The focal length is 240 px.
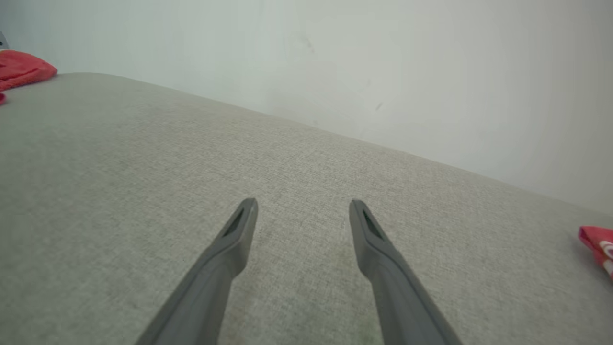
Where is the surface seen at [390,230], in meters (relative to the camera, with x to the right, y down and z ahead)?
(0.054, 0.025, 0.146)

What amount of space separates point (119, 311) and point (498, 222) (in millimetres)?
233

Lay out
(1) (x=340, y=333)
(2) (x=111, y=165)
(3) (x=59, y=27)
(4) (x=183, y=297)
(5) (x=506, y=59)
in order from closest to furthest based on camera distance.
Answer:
1. (4) (x=183, y=297)
2. (1) (x=340, y=333)
3. (2) (x=111, y=165)
4. (5) (x=506, y=59)
5. (3) (x=59, y=27)

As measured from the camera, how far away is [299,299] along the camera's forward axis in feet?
0.348

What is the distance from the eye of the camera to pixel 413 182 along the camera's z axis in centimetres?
19.7

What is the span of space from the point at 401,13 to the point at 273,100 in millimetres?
292

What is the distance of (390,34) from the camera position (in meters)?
0.382

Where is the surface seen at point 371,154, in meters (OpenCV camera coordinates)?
(0.068, -0.037, 0.234)

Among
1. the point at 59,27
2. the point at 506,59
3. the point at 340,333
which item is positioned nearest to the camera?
the point at 340,333

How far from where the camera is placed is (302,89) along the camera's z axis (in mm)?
492

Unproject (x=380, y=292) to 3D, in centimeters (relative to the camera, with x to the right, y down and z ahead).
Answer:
(2.4, 3.2, 7.4)

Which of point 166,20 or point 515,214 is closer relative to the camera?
point 515,214

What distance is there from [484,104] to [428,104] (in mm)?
85

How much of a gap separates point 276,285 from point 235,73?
55.0 cm

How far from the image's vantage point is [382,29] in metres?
0.382

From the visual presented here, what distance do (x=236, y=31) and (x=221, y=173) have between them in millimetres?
456

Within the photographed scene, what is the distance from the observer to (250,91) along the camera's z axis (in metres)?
0.544

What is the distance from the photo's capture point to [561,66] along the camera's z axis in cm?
31.1

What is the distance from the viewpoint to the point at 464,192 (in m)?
0.195

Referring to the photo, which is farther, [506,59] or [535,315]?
[506,59]

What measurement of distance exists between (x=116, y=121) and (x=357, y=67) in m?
0.381

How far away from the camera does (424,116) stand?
1.384 feet

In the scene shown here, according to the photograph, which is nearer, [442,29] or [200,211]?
[200,211]
